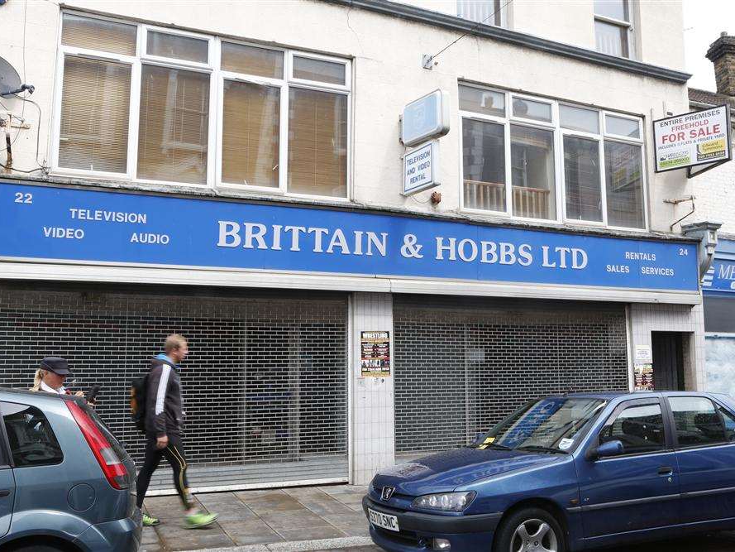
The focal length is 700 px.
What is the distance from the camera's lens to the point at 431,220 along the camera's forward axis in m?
10.5

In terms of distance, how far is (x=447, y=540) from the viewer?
5.30m

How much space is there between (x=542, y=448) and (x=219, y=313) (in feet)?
16.1

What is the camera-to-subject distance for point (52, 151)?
874cm

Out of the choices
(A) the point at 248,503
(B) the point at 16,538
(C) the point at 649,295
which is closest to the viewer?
(B) the point at 16,538

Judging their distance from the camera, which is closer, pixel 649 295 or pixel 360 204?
pixel 360 204

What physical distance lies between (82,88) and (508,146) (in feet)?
21.7

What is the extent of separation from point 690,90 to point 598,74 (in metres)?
4.34

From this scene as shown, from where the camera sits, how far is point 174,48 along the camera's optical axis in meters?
9.60

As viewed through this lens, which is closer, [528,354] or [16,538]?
[16,538]

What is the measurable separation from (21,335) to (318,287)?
371 centimetres

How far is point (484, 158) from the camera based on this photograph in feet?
38.0

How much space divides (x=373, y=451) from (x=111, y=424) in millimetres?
3535

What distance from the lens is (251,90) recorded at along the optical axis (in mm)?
10024

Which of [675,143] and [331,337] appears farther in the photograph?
[675,143]

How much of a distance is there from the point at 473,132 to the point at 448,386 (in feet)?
13.5

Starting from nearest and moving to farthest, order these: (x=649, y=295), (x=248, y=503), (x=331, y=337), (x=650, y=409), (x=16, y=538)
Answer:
(x=16, y=538) → (x=650, y=409) → (x=248, y=503) → (x=331, y=337) → (x=649, y=295)

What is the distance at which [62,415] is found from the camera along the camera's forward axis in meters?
4.55

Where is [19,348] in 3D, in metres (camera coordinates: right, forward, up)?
(-4.14, 8.38, -0.86)

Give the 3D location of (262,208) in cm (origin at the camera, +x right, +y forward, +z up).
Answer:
(-141, 942, 91)

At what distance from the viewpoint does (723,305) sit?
13520mm

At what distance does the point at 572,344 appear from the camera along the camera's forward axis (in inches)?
471

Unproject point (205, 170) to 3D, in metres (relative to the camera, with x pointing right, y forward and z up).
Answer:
(-2.22, 9.64, 1.45)
